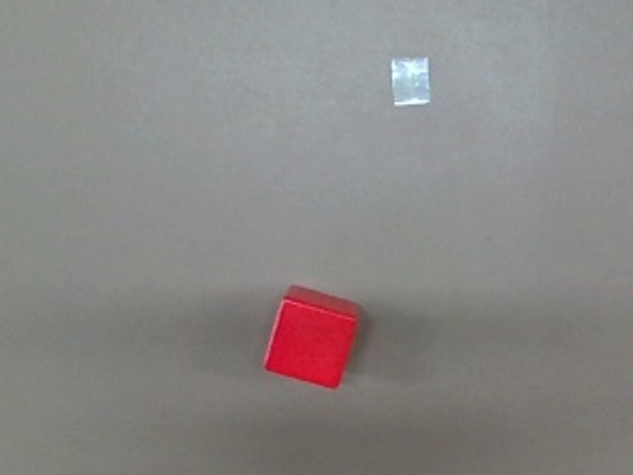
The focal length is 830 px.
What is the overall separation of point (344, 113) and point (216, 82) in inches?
3.41

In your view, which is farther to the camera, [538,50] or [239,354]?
[239,354]

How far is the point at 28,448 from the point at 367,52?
14.23 inches

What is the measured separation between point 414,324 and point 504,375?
0.072 metres

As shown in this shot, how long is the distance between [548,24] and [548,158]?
8.8 cm

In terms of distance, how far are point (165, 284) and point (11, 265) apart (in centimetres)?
10.5

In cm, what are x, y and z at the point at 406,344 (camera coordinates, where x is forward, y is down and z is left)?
(56.6, 7.4, -6.2)

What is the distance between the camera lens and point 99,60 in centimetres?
56.4

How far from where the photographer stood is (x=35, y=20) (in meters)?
0.565

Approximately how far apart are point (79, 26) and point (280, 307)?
228 millimetres

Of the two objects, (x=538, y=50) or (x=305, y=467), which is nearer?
(x=538, y=50)

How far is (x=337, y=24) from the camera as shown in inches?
21.62

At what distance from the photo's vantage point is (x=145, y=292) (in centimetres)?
57.7

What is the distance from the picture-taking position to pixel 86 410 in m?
0.588

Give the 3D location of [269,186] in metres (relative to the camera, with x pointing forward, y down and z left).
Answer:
(0.563, -0.034, 0.030)

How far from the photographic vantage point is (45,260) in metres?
0.580

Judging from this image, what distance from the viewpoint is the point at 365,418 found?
1.882ft

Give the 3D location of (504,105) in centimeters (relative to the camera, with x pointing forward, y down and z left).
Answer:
(54.5, -8.8, -12.5)

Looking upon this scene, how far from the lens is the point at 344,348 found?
0.521 m

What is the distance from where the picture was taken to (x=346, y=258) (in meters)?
0.564
